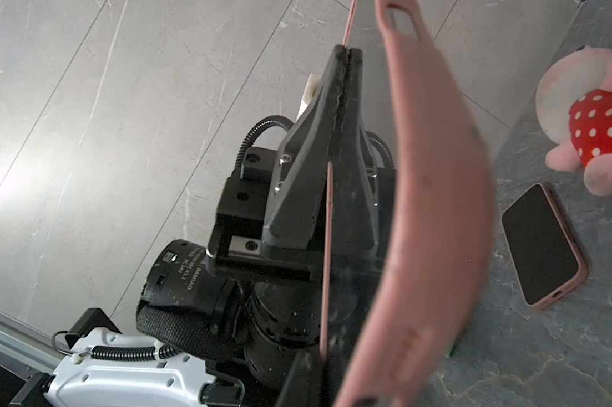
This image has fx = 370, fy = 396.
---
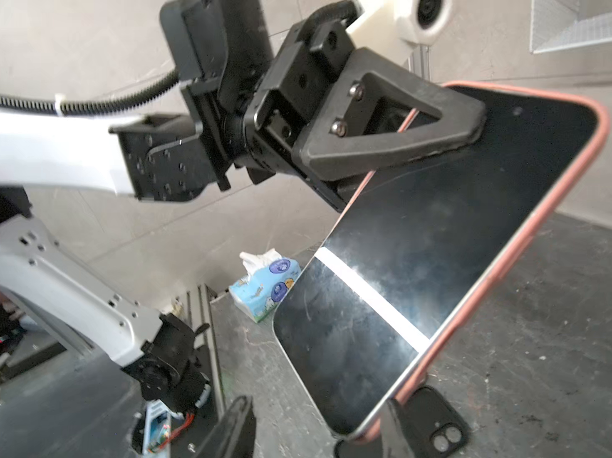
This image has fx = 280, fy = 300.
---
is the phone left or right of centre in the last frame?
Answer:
right
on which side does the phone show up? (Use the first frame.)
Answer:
right
